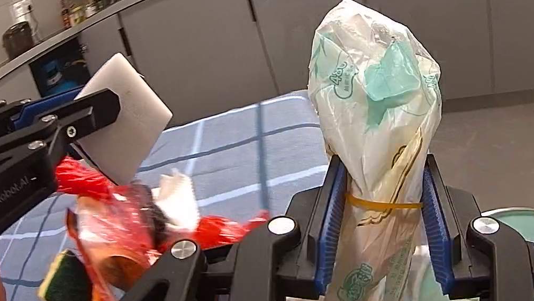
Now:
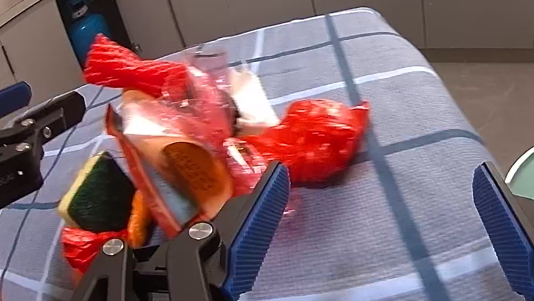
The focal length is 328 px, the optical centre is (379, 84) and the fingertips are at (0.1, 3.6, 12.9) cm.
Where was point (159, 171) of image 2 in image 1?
[106, 273]
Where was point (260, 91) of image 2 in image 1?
[189, 193]
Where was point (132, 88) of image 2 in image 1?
[84, 195]
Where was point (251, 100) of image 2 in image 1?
[178, 206]
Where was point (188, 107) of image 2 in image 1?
[120, 224]
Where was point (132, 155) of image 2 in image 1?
[87, 256]
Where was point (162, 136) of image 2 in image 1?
[102, 249]
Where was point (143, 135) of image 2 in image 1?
[92, 243]
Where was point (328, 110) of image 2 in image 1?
[222, 230]
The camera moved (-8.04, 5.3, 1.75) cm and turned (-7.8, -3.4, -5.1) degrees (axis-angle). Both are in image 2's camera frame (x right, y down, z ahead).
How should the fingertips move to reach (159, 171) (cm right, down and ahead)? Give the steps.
Match in image 1: (106, 273)
Lens distortion: too large to triangulate
Depth by eye: about 15.8 cm
Right of the camera: about -13.1 cm
Down from the camera: about 5.2 cm
From the fingertips = (right, down, depth) - fingertips = (-13.1, 5.2, 15.8) - (0.1, 3.6, 12.9) = (-13.2, 1.6, 2.9) cm
Would closing now pinch that exact spot? no
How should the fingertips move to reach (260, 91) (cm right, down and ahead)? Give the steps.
Match in image 1: (189, 193)
Lens distortion: too large to triangulate
Depth by eye: about 31.5 cm
Right of the camera: about -12.0 cm
Down from the camera: about 0.7 cm
From the fingertips = (right, down, depth) - fingertips = (-12.0, 0.7, 31.5) - (0.1, 3.6, 12.9) = (-12.1, -2.9, 18.6) cm
Would closing now pinch that exact spot? no
